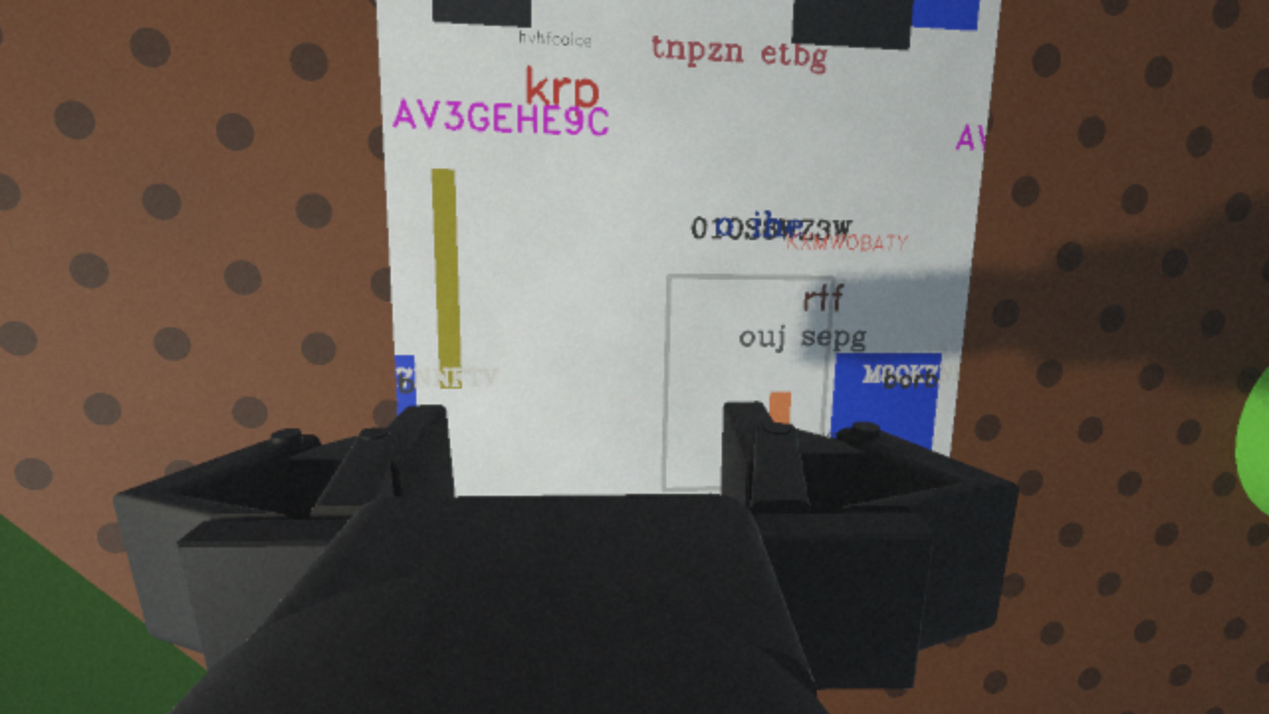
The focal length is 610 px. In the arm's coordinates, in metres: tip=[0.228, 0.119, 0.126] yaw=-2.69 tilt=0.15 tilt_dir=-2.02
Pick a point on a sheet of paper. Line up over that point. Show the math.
Sheet of paper: at (677, 225)
Going straight down, the gripper lands at: (575, 367)
Gap right in the picture ~ 0.036 m
Gap up in the picture ~ 0.049 m
Picture right, in the arm's axes = (cos(yaw), sin(yaw)) = (cos(-2.69), sin(-2.69)) = (-0.900, -0.436)
Picture up, in the arm's axes = (-sin(yaw), cos(yaw)) = (0.436, -0.900)
Move = gap right * picture right + gap up * picture up = 0.036 * (-0.900, -0.436) + 0.049 * (0.436, -0.900) = (-0.011, -0.060) m
New position = tip + move = (0.228, 0.119) + (-0.011, -0.060) = (0.217, 0.059) m
Distance to move = sqrt((-0.011)**2 + (-0.060)**2) = 0.061 m
Lined up already (within 0.02 m)? 0.061 >= 0.02, so no
